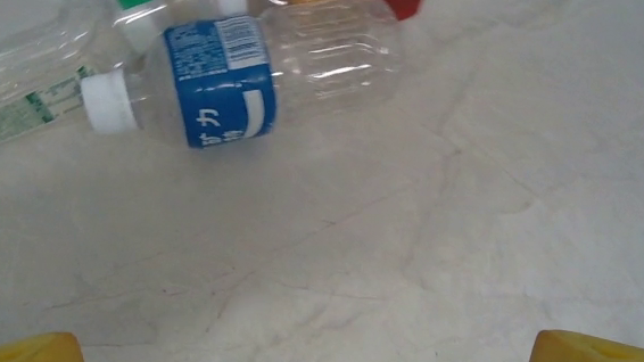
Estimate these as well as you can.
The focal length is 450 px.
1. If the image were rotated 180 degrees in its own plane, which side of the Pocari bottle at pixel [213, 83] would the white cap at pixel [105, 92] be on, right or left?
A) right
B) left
A
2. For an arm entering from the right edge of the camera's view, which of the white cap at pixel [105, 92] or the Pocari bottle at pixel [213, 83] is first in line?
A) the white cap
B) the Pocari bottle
B
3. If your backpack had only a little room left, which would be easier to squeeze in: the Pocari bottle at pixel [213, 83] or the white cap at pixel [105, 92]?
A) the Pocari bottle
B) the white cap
B
